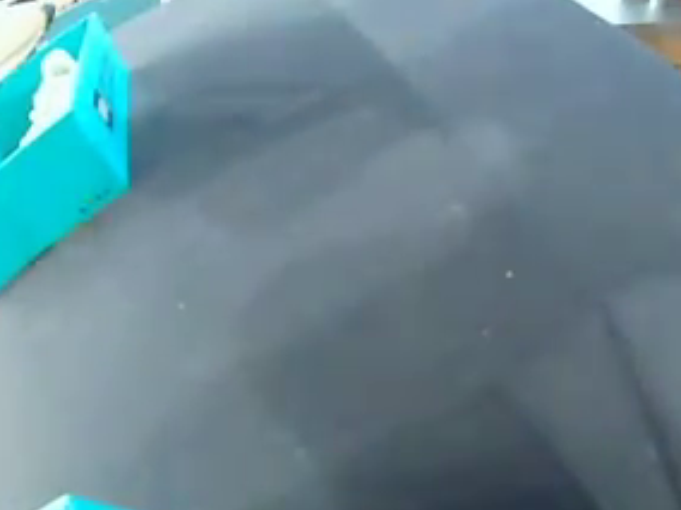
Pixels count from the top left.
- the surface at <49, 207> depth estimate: 22 inches
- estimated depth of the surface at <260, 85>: 25 inches
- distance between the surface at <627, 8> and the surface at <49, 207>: 87 inches
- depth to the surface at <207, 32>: 32 inches
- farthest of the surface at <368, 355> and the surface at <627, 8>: the surface at <627, 8>
